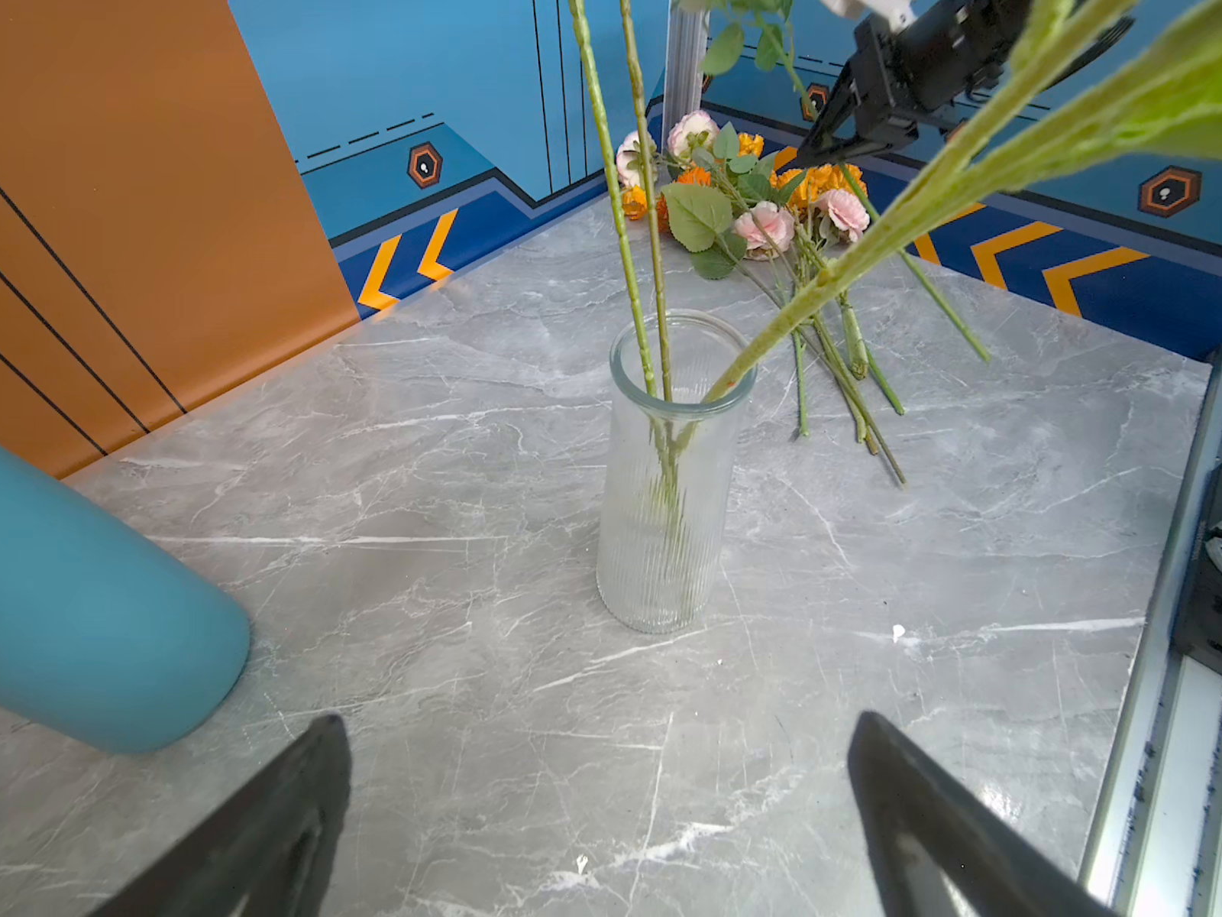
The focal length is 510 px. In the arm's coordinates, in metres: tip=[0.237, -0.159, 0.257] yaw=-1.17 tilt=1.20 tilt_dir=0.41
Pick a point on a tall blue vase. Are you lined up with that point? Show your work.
Tall blue vase: pixel (46, 613)
Going straight down, the gripper lands at: (610, 881)
Offset right in the picture ≈ -0.256 m
Offset up in the picture ≈ 0.083 m
Picture right, in the arm's axes = (cos(yaw), sin(yaw)) = (cos(-1.17), sin(-1.17)) = (0.390, -0.921)
Picture up, in the arm's axes = (-sin(yaw), cos(yaw)) = (0.921, 0.390)
Move = offset right × picture right + offset up × picture up = -0.256 × (0.390, -0.921) + 0.083 × (0.921, 0.390) = (-0.023, 0.268) m
New position = tip + move = (0.237, -0.159) + (-0.023, 0.268) = (0.214, 0.109) m
Length of the move = √((-0.023)² + 0.268²) = 0.269 m
Lined up (within 0.02 m)? 0.269 ≥ 0.02, so no
